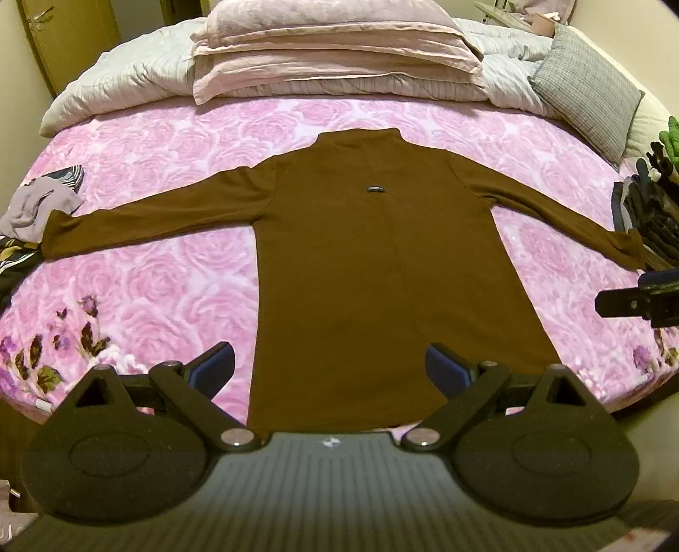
At what distance from the camera does the spot at pixel (382, 225) appear? A rough figure will do.
Answer:
Maybe 21 inches.
What's the range from the camera to the spot at pixel (393, 340)? A rough figure will do.
Answer:
About 17 inches.
I'd like the distance from the camera to the spot at pixel (67, 328). A rough figure will do.
Answer:
About 16 inches from the camera.
